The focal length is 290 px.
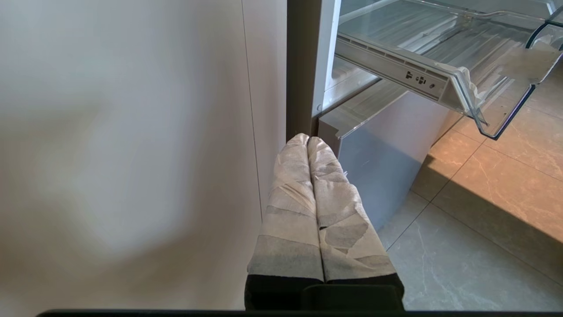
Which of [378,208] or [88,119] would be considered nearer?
[88,119]

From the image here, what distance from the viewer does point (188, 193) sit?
0.364 m

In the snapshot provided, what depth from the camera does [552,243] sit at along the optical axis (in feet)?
3.764

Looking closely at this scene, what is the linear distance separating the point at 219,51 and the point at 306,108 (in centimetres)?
19.3

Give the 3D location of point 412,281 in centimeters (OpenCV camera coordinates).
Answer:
(48.4, 44.1, 104.4)

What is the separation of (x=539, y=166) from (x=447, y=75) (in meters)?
1.550

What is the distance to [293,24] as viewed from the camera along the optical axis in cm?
36.8

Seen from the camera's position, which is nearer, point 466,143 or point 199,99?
point 199,99

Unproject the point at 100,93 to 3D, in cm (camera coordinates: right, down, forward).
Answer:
(-14.6, -5.5, 22.9)

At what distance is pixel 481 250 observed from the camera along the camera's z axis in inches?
44.41

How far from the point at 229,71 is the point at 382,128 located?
1.057 feet

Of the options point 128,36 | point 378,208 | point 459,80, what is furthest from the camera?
point 378,208

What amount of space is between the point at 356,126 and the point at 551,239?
1280 mm

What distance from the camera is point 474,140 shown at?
154.9cm

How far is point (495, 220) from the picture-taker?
3.991 feet

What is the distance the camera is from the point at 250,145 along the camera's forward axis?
0.409 meters

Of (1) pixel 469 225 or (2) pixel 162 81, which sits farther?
(1) pixel 469 225

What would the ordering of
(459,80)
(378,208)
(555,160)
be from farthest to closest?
(555,160), (378,208), (459,80)

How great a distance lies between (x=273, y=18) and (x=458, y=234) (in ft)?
4.006

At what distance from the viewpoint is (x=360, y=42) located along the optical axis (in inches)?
16.14

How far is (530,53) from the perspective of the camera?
0.290 metres

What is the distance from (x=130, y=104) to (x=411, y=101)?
0.498 m

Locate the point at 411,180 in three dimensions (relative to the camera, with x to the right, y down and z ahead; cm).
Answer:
(48.2, 6.7, 105.3)
